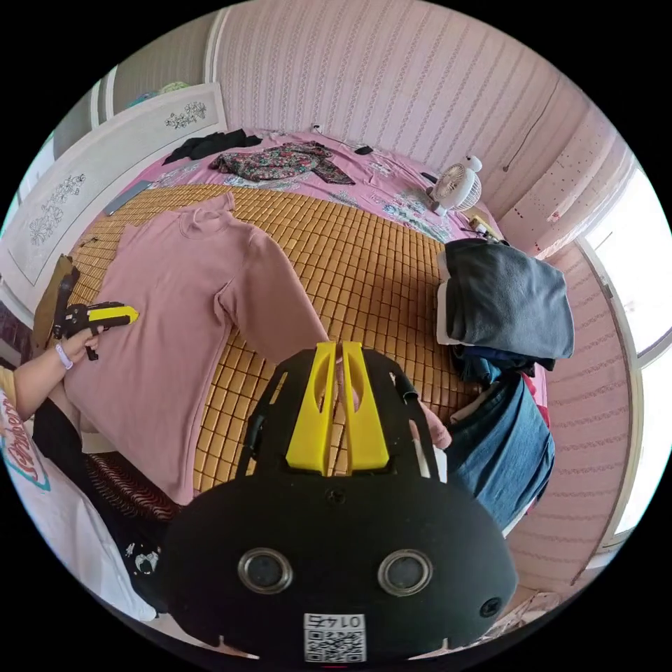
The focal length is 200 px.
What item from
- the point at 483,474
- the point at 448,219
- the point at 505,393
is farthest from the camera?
the point at 448,219

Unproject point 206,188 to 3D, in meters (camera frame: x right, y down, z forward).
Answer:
(-0.475, -0.565, 0.496)

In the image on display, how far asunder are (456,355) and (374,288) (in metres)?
0.238

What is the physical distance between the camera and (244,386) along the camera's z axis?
30.6cm

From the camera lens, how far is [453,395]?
36.9cm

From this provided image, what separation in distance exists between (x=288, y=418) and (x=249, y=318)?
29.5 cm

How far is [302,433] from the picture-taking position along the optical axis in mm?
67

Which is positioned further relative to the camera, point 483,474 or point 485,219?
point 485,219

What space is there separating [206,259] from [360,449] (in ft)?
1.643

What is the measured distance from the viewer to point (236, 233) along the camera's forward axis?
15.88 inches

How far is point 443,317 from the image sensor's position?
30.0 cm

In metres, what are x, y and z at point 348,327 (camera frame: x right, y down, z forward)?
(0.026, -0.028, 0.383)

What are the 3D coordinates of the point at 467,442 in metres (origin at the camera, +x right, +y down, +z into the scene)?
(0.227, 0.171, 0.264)

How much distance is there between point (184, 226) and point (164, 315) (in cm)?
27.5

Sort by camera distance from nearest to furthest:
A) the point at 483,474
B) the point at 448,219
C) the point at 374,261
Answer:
the point at 483,474 → the point at 374,261 → the point at 448,219

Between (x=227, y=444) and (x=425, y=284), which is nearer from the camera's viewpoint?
(x=227, y=444)

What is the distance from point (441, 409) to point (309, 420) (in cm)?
37.6

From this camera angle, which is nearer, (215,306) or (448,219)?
(215,306)

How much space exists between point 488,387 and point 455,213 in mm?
829

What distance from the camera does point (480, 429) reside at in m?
0.268

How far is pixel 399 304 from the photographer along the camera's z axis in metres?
0.429

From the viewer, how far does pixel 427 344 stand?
403 mm

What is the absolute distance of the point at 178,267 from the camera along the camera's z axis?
36.2 centimetres
